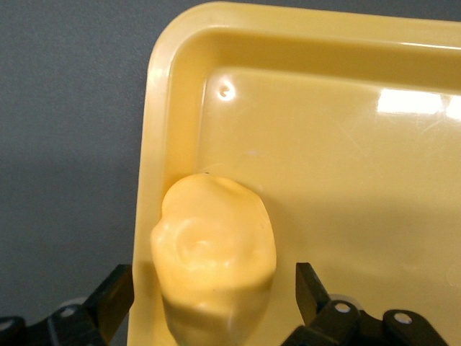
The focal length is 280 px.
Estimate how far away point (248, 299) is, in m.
0.134
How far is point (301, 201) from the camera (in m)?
0.173
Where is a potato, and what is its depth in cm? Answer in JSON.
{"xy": [212, 246], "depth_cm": 12.6}
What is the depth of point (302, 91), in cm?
16.7
